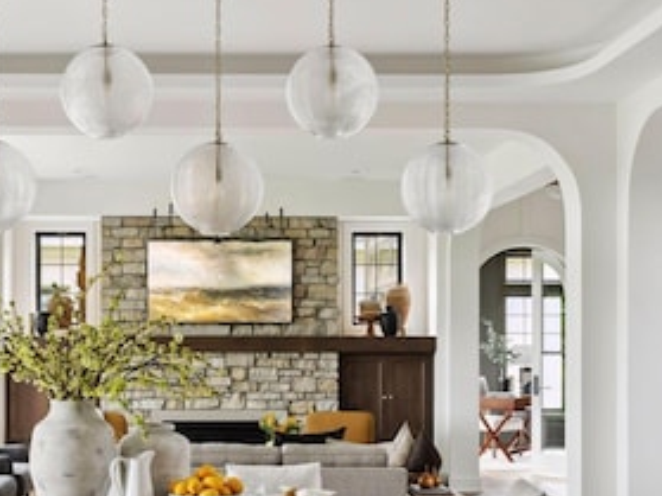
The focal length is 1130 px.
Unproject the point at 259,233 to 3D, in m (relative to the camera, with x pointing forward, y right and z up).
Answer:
(11.20, -0.71, 0.14)

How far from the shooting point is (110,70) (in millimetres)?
3860

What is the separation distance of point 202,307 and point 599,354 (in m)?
5.65

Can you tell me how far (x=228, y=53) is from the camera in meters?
5.57

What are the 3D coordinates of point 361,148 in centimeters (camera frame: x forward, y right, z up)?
(915, 23, 79)

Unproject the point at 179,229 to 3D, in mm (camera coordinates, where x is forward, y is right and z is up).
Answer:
(11113, -1499, 188)

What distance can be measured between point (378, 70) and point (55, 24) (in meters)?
1.63

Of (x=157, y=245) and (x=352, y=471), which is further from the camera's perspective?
(x=157, y=245)

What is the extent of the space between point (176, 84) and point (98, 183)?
5.60 metres

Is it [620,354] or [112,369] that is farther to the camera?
[620,354]

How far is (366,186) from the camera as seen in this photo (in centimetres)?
1130

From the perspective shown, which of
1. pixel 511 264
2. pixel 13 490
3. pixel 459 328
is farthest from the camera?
pixel 511 264

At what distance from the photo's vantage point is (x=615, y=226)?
20.1 ft

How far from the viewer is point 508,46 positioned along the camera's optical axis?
18.2 feet

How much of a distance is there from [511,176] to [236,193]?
4812 millimetres

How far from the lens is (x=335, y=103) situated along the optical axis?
12.9ft

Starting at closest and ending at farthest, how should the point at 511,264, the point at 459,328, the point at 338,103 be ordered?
the point at 338,103 < the point at 459,328 < the point at 511,264

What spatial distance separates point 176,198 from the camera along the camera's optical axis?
174 inches

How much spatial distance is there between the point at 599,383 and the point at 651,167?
1.14 m

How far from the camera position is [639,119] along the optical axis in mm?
5870

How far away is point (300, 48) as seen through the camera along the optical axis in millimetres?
5499

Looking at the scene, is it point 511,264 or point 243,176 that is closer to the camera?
point 243,176

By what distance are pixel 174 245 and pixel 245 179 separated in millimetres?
6782
